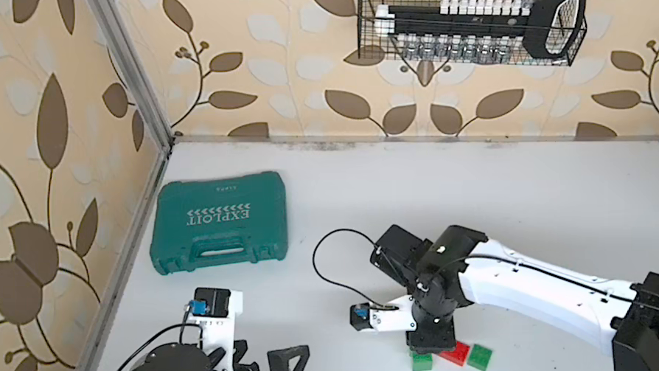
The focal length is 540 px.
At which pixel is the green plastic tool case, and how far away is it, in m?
(243, 219), 1.032 m
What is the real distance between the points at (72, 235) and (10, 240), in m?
0.151
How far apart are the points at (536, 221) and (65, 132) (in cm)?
87.7
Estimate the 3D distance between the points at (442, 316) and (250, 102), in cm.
70.1
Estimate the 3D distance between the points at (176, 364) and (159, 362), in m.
0.014
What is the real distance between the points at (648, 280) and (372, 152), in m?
0.780
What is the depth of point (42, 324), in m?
0.853
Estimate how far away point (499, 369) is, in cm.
90.2
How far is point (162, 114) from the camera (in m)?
1.216
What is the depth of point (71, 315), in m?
0.884
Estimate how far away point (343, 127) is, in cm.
124.3
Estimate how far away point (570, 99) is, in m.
1.187
